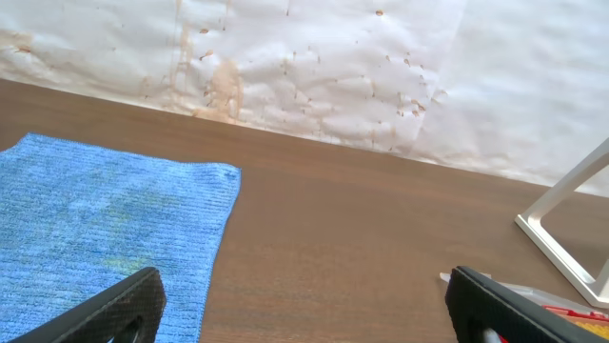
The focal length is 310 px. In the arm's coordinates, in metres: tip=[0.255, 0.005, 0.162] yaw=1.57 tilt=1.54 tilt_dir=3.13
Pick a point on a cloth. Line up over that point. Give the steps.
Cloth: at (95, 229)
Going straight down, the gripper lands: below the image
Error right in the image ~ -0.184 m
Error up in the image ~ 0.166 m
Image right, in the arm's axes = (cos(yaw), sin(yaw)) = (cos(1.57), sin(1.57)) = (0.001, 1.000)
Image up, in the arm's axes = (-sin(yaw), cos(yaw)) = (-1.000, 0.001)
Move = error right * image right + error up * image up = -0.184 * (0.001, 1.000) + 0.166 * (-1.000, 0.001) = (-0.166, -0.184) m
New position = tip + move = (0.255, 0.005) + (-0.166, -0.184) = (0.089, -0.179) m
Length of the move = sqrt((-0.166)**2 + (-0.184)**2) = 0.248 m
Lined up to begin with (within 0.02 m)? 0.248 >= 0.02, so no
